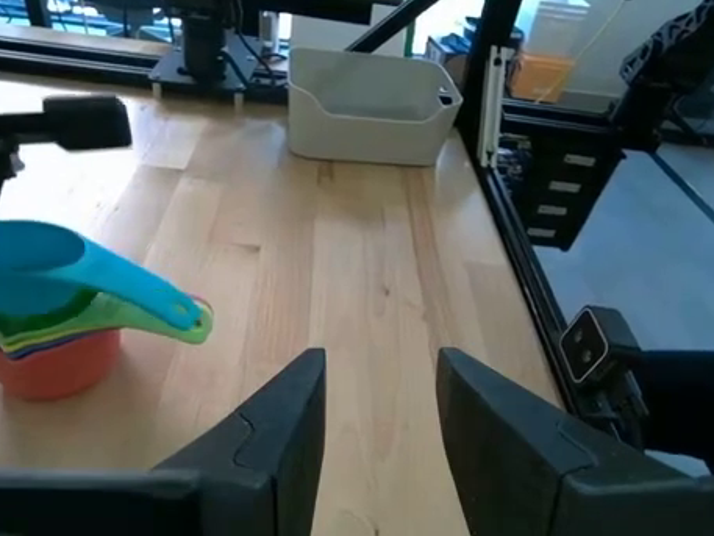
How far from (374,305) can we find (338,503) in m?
0.169

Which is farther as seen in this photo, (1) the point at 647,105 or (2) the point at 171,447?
(1) the point at 647,105

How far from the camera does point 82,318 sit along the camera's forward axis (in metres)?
0.277

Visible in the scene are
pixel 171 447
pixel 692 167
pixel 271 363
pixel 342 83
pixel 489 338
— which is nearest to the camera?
pixel 171 447

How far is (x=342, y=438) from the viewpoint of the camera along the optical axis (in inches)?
12.57

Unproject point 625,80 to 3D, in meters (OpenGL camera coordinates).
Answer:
(0.369, 0.258, -0.716)

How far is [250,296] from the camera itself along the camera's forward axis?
40.2cm

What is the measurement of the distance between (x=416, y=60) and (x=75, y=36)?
0.507 meters

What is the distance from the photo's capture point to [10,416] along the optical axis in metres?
0.292

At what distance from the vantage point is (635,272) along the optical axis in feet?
6.485

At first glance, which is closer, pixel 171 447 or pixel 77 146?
pixel 77 146

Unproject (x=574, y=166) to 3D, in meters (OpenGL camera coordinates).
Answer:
(0.310, 0.145, -0.742)

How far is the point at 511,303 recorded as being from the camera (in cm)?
44.7

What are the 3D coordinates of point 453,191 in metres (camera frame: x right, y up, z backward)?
(0.108, 0.086, -0.580)

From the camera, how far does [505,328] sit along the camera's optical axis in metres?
0.423

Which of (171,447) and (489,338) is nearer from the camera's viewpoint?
(171,447)

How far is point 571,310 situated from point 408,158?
133.8cm

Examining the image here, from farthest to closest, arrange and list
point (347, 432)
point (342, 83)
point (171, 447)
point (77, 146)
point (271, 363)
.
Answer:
point (342, 83) > point (271, 363) > point (347, 432) > point (171, 447) > point (77, 146)

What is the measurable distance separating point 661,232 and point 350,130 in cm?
214.3

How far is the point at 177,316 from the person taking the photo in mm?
283

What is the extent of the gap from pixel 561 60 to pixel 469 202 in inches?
112.03

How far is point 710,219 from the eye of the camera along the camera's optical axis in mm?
2411
